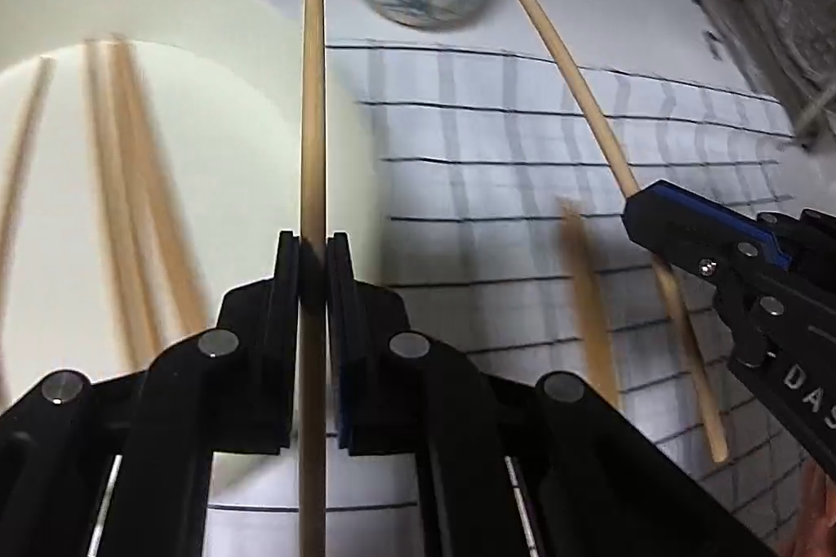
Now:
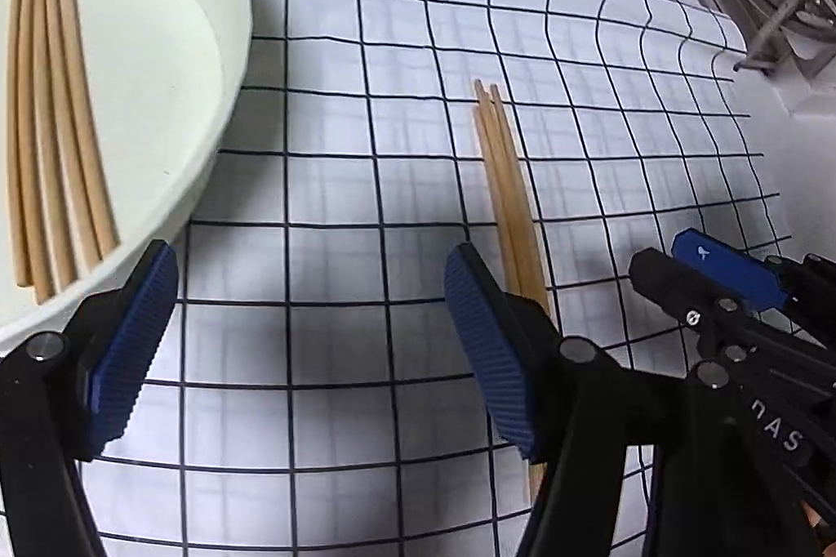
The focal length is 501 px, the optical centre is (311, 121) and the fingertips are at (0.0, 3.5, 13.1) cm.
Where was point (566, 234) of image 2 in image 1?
[636, 340]
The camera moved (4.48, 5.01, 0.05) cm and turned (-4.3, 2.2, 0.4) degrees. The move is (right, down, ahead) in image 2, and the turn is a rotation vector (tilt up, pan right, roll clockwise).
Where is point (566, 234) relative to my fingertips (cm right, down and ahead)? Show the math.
Match in image 1: (636, 340)
Lens distortion: too large to triangulate
Depth ≈ 25.4 cm
Right of the camera ≈ 14.5 cm
Down from the camera ≈ 6.4 cm
Offset = (right, down, depth) - fingertips = (14.5, 6.4, 25.4) - (0.0, 3.5, 13.1) = (14.5, 2.9, 12.3) cm
Is that point where the fingertips would close? no
